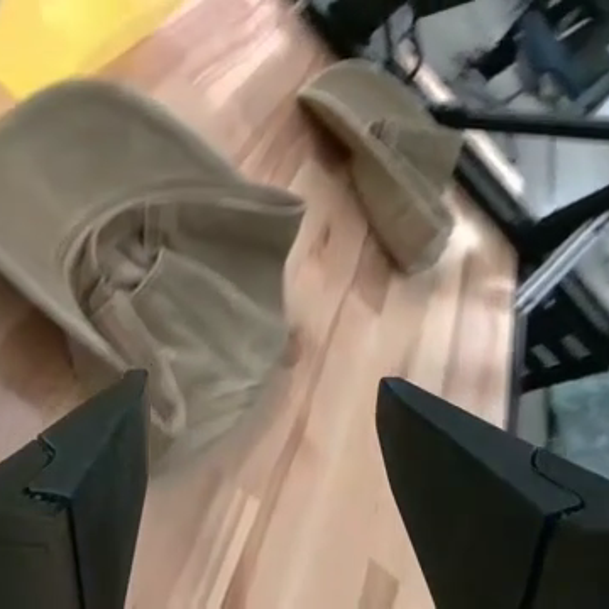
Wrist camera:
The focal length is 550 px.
What size is the tan hat near (102, 205) along its longest edge (centimetres)? Digits only. Answer: 22.3
Estimate how far from the lens the yellow bin is. (in centimetres) Digits only. Answer: 33.4
Checking: how far is the tan hat near (102, 205) from my camera right now (centimetres)? Digits only. Answer: 33.5
